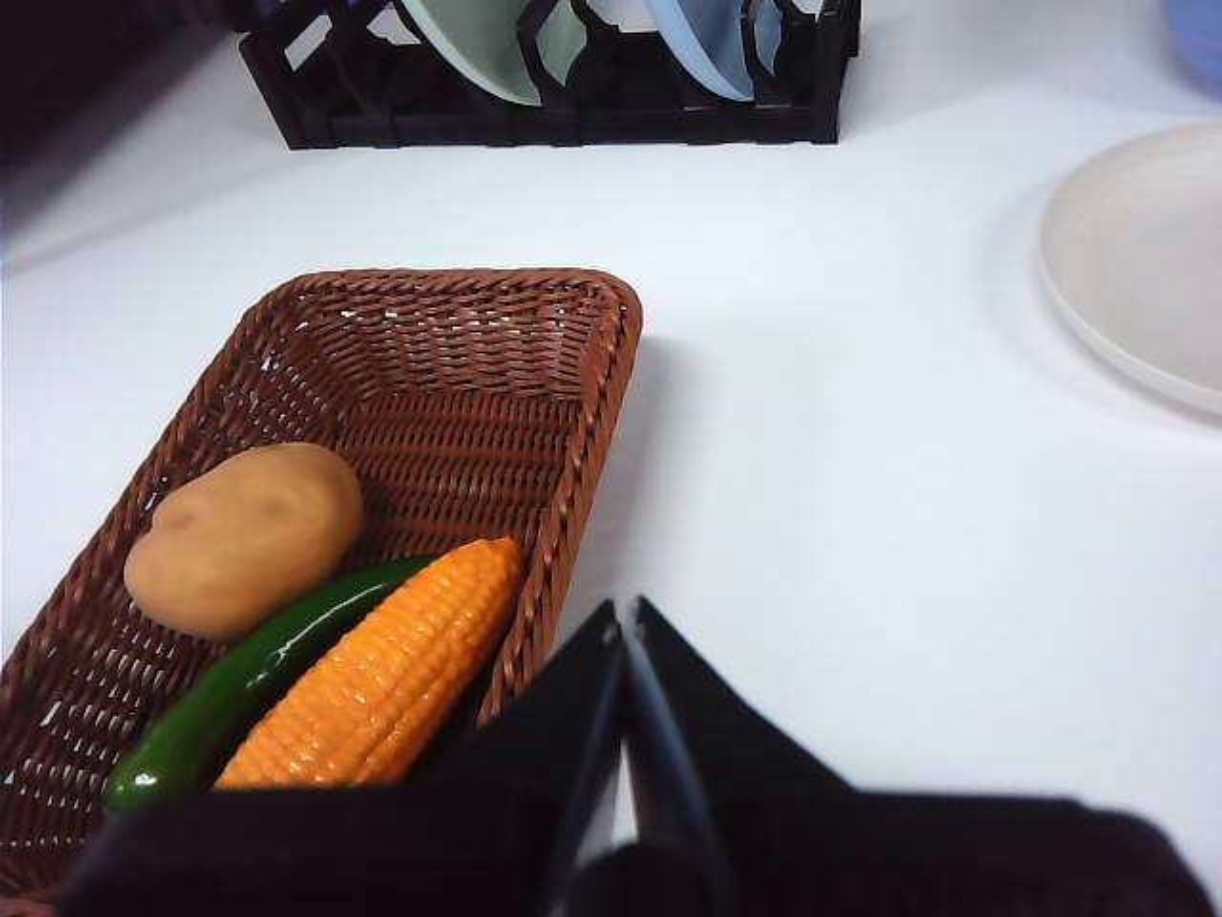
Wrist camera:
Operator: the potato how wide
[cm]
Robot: 5.8
